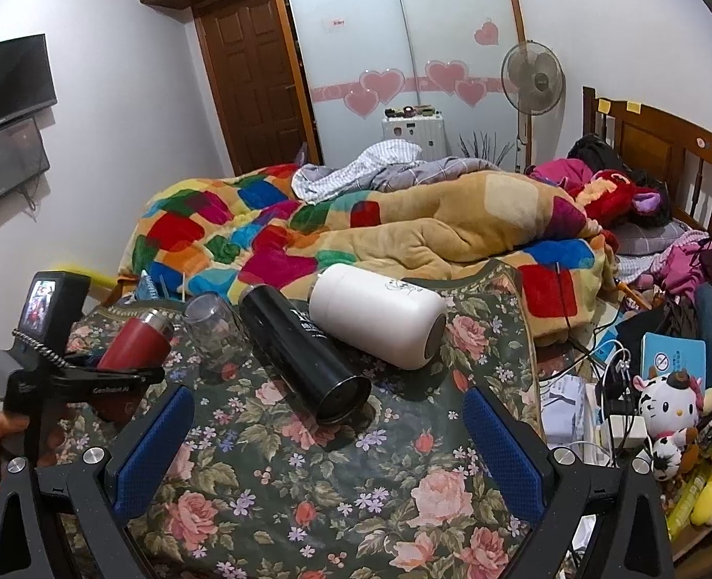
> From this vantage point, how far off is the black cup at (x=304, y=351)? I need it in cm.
About 30.0 centimetres.
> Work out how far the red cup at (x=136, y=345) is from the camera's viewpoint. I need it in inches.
Maybe 10.3 inches.
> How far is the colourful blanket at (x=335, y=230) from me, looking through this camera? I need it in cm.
82.2 centimetres.
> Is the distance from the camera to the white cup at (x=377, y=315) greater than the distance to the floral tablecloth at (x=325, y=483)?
yes
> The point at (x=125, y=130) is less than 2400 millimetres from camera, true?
yes
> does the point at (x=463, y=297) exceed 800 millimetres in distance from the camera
no
